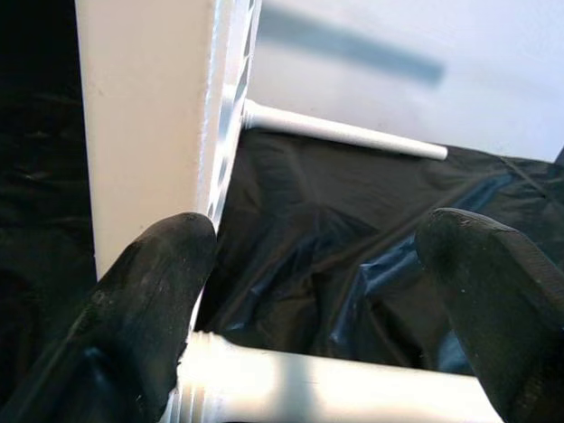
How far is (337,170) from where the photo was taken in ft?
1.822

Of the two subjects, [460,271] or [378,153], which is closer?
[460,271]

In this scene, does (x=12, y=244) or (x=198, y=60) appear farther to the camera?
(x=12, y=244)

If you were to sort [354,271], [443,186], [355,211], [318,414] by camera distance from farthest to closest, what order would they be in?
[443,186]
[355,211]
[354,271]
[318,414]

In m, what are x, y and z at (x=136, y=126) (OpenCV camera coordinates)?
(-0.050, -0.030, 0.128)

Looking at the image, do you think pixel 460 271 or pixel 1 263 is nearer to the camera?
pixel 460 271

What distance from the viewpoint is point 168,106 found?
0.405 feet

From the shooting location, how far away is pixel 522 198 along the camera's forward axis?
615mm

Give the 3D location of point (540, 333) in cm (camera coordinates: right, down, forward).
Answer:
(4.2, 2.0, 5.9)

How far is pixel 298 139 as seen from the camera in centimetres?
63.7

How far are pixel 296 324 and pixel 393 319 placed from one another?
0.083 metres

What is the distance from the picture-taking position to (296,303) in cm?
29.3

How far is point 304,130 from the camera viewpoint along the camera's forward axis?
63.1 centimetres

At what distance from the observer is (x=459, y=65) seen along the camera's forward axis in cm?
77.8

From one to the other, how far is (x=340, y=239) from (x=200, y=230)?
0.991 feet

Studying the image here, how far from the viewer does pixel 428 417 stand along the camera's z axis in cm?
21.2

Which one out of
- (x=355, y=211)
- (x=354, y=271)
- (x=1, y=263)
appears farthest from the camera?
(x=355, y=211)

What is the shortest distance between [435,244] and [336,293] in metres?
0.226

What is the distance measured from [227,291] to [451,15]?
0.740 m

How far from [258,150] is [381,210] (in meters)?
0.210

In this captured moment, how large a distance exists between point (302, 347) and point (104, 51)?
0.703 ft

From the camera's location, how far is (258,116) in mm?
608

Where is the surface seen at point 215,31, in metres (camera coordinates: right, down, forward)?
(-0.020, -0.054, 0.110)
